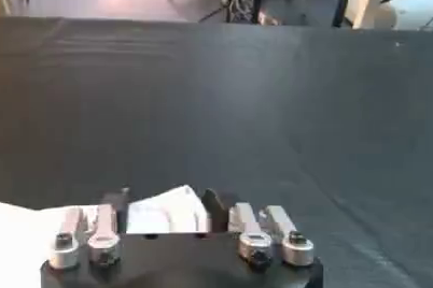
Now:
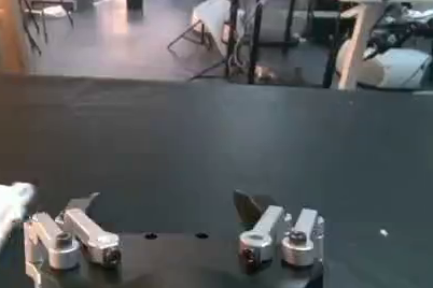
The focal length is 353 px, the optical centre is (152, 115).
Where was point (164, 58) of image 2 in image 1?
[160, 5]
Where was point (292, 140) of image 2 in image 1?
[331, 93]
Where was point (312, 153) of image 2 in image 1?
[361, 110]
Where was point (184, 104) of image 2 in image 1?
[186, 48]
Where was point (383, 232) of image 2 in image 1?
out of view
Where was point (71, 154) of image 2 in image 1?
[35, 115]
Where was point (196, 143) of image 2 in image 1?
[204, 98]
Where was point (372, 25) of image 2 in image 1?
out of view
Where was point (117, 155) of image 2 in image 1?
[97, 116]
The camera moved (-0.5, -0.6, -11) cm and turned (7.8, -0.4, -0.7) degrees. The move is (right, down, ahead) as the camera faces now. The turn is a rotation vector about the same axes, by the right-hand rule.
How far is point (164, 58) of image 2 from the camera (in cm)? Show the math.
In image 1: (160, 5)
Lens distortion: small
Without the rotation = (160, 5) rotated by (-7.8, 0.4, 0.7) degrees = (163, 56)
Shift in y = 56 - 58 = -2 px, too small to triangulate
Depth by eye ≈ 320.1 cm
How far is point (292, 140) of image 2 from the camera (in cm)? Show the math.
In image 1: (331, 93)
Lens distortion: small
Without the rotation = (331, 93) rotated by (-7.8, 0.4, 0.7) degrees = (334, 143)
Shift in x = 334 - 292 = 42 px
Pixels from centre = 334 - 152 = 182 px
Depth = (focal length * move right - pixels from centre * move ahead) / shift = (353 * (-0.5) - 182 * (-11)) / 42 = (-176.5 - (-2002)) / 42 = 1825.5 / 42 = 43.5 cm
